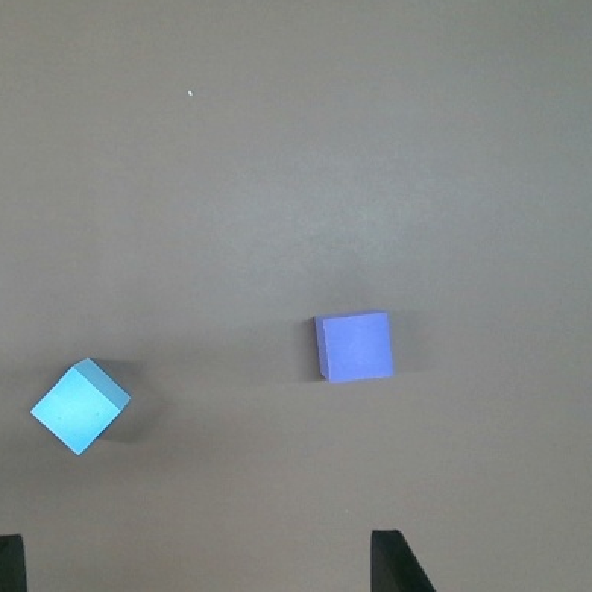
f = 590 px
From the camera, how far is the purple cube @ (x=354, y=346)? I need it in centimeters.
53.4 cm
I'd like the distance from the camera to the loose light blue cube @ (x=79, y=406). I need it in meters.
0.540 m
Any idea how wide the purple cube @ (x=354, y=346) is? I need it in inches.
2.6 in
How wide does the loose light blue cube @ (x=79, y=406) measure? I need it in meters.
0.074 m
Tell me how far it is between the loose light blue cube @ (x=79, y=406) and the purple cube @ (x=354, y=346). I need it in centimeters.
25.7 cm
